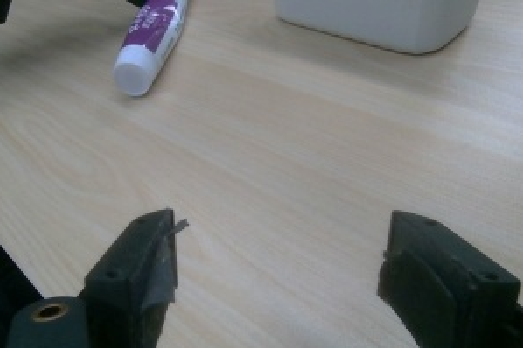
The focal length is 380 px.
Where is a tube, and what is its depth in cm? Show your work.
Location: (154, 30)
Edges: (129, 33), (168, 53)
Span in the image = √((168 - 129)² + (53 - 33)²) = 44 px
Actual span ≈ 3.2 cm
Distance = focal length × actual span / span in the image = 380 × 3.2 / 44 = 27.6 cm
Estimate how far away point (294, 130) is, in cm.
22.6
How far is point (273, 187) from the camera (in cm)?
20.1
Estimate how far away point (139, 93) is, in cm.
27.7
